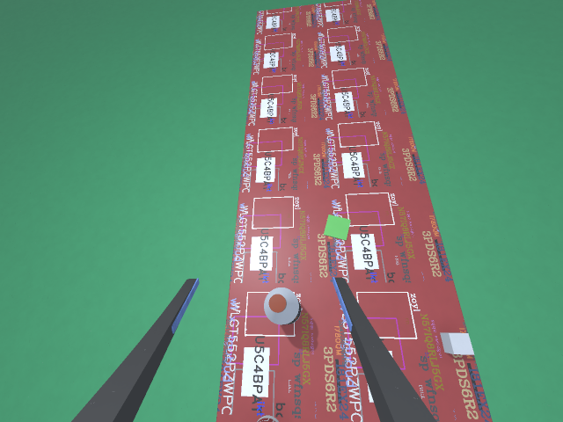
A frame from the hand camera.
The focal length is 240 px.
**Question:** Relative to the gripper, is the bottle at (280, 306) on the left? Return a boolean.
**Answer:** False

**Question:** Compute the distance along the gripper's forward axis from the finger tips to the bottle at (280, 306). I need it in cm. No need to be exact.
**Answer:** 20 cm

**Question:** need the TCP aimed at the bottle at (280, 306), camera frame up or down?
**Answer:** Down

